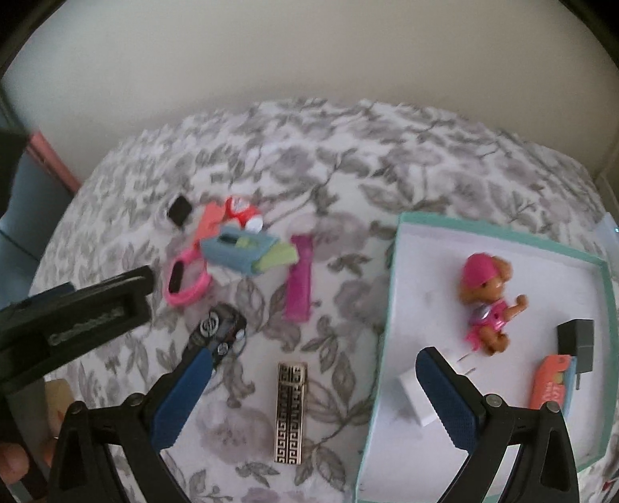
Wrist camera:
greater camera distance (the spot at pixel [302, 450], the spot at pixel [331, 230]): spot at pixel [331, 230]
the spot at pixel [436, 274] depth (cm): 19.2
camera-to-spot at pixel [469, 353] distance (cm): 15.3
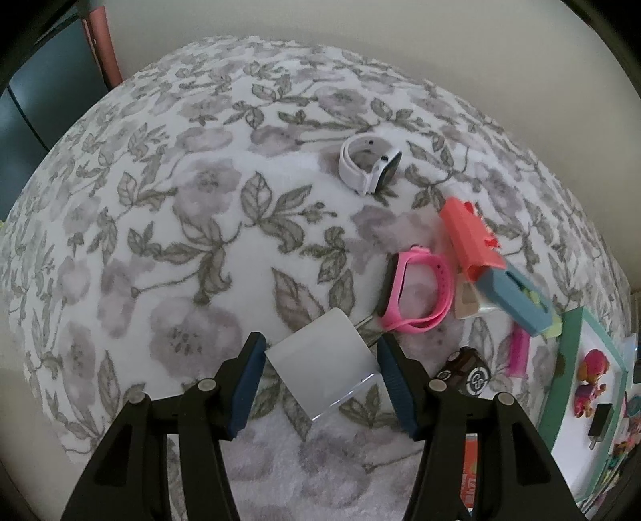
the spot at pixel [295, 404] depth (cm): 13.7
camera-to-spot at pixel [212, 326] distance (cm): 14.8
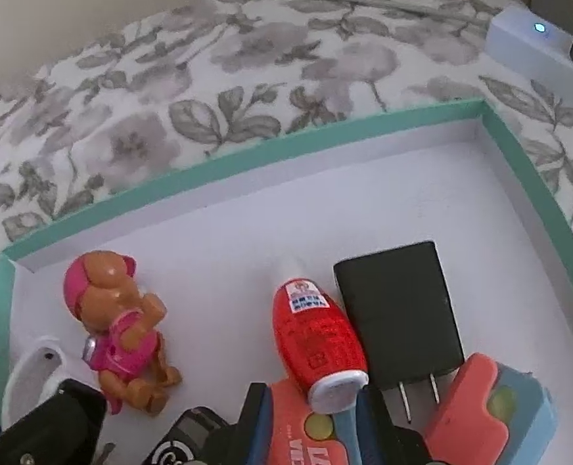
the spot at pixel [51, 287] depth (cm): 21.4
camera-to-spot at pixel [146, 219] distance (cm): 21.5
